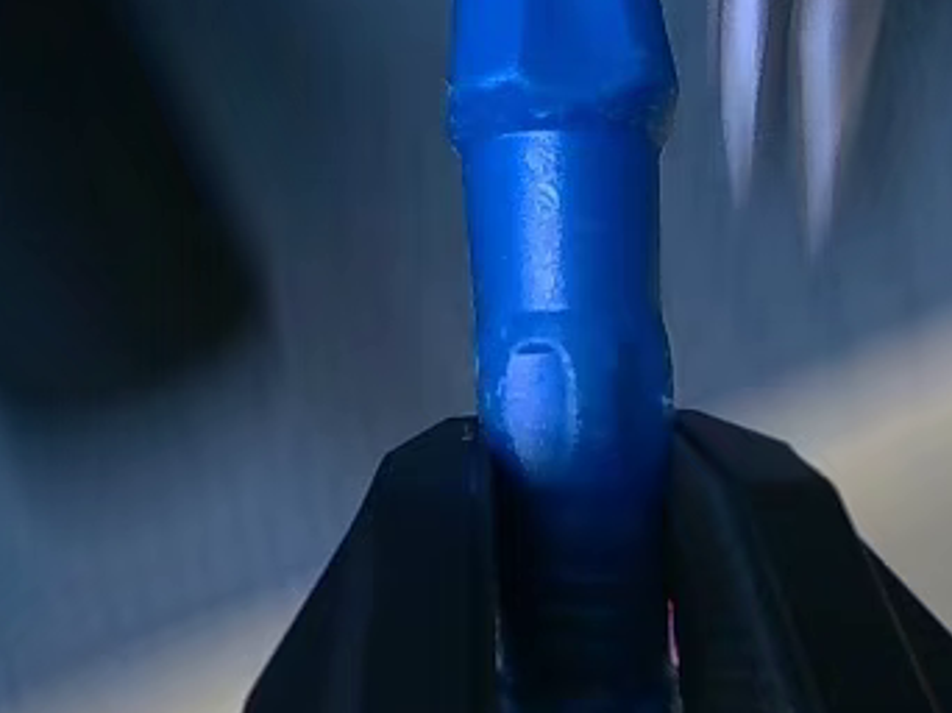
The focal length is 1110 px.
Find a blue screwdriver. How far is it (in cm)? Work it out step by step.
Position in the image: (560, 90)
Opposite edges: (478, 395), (670, 392)
Span in pixels = √((670 − 478)² + (395 − 392)²) = 192 px
Real span ≈ 1.6 cm
Distance from the camera = focal length × real span / span in pixels = 1110 × 1.6 / 192 = 9.2 cm
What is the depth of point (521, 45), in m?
0.09
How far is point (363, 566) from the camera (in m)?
0.07
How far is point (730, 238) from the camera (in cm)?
28.4
